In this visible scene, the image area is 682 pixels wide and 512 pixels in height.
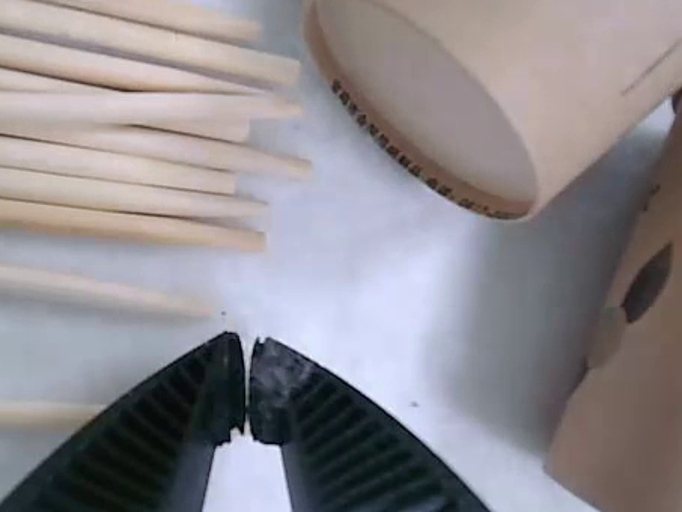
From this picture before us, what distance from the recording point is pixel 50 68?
0.134 metres

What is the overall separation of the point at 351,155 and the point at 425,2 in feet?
0.169

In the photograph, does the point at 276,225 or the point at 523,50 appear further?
the point at 276,225

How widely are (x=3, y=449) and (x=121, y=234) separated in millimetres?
50

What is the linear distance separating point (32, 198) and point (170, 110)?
33 millimetres

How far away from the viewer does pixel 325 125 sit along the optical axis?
0.156 metres

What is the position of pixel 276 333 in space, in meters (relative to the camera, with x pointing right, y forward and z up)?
(-0.015, 0.153, -0.018)

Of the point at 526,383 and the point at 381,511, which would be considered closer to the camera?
the point at 381,511

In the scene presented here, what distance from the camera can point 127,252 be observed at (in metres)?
0.143

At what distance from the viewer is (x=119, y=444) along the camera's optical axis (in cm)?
10.3

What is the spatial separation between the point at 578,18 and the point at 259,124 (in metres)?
0.069

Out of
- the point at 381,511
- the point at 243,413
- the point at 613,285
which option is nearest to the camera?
the point at 381,511

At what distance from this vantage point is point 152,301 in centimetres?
14.2

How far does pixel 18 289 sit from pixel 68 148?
31 millimetres

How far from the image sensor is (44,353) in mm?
137

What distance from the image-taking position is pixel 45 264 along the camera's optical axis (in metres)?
0.137

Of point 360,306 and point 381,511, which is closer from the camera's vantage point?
point 381,511

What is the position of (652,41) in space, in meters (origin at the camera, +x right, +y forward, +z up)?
(0.048, 0.112, 0.033)

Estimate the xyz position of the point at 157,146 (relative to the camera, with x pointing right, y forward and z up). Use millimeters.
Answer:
(-38, 141, 23)

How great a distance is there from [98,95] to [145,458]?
75mm

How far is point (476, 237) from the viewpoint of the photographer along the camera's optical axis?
0.553 ft

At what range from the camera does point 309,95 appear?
155 millimetres

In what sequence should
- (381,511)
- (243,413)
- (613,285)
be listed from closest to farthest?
(381,511) < (243,413) < (613,285)
